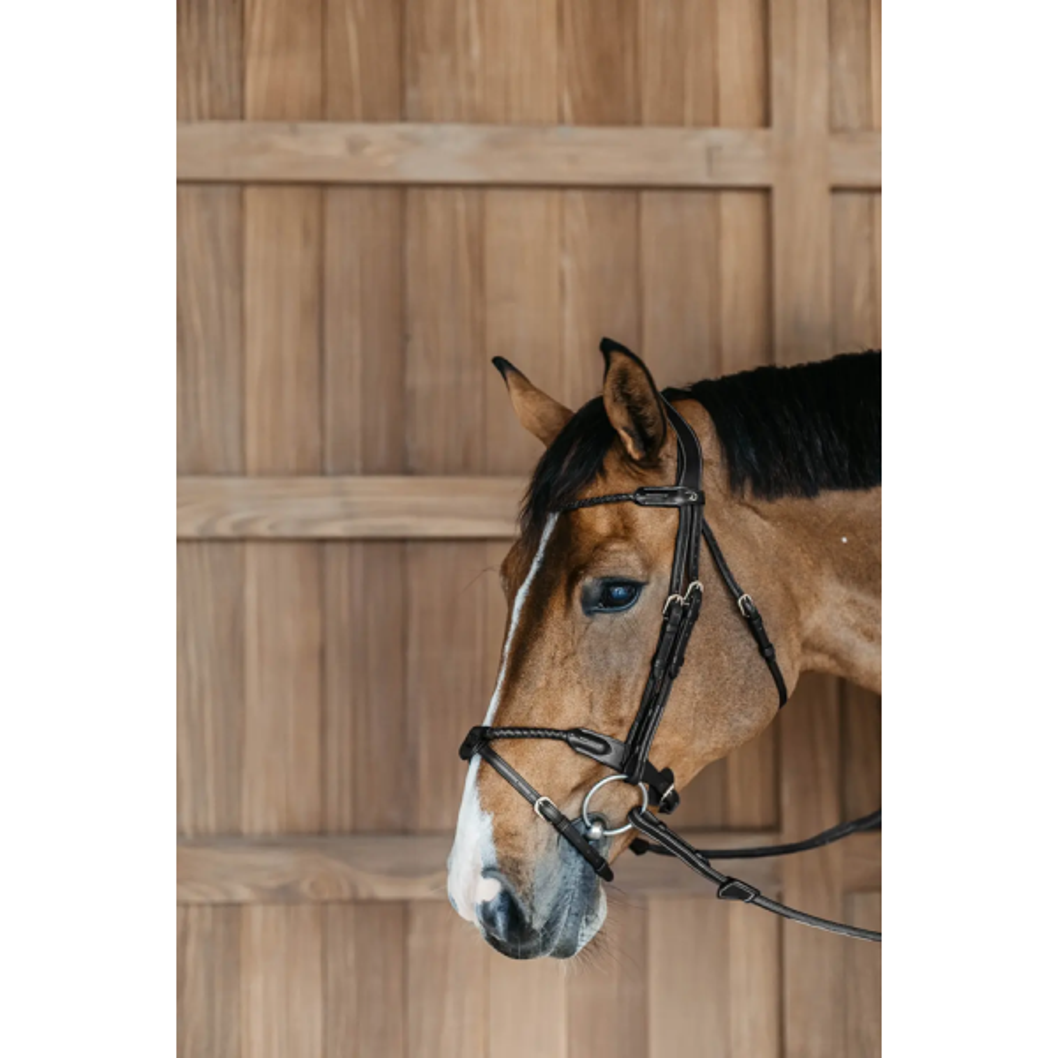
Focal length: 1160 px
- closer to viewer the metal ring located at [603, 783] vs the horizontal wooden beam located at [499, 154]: metal ring
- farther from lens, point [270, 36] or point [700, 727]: point [270, 36]
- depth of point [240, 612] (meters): 1.54
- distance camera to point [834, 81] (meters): 1.58
